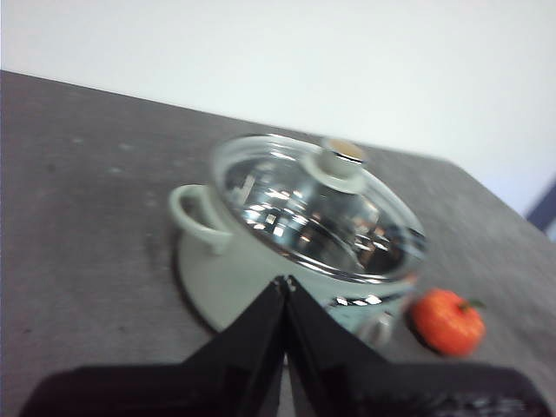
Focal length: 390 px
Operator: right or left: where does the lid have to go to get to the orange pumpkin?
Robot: Right.
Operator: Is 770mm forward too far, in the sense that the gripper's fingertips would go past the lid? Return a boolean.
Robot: True
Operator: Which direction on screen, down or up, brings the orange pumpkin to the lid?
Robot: Up.
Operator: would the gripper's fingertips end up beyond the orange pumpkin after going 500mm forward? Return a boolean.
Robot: True
